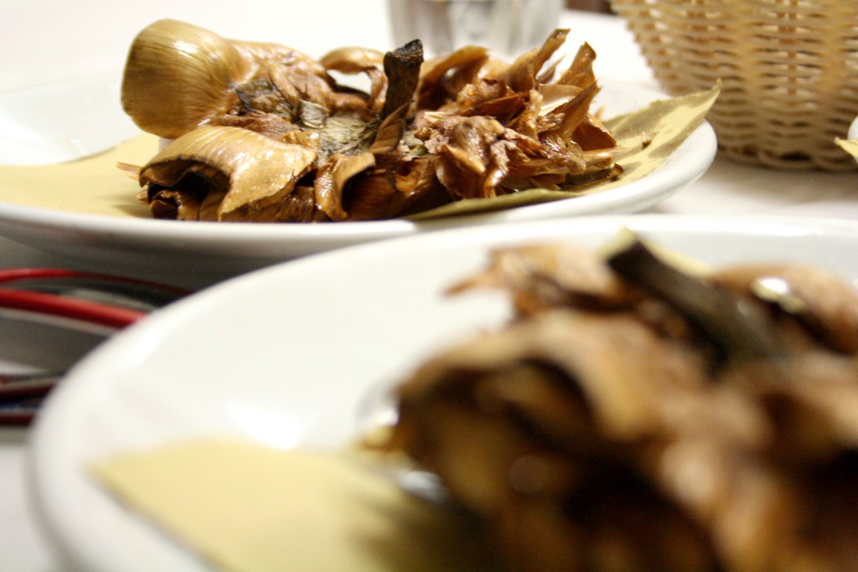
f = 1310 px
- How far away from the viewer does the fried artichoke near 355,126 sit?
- 392 millimeters.
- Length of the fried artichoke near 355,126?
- 140 millimeters.
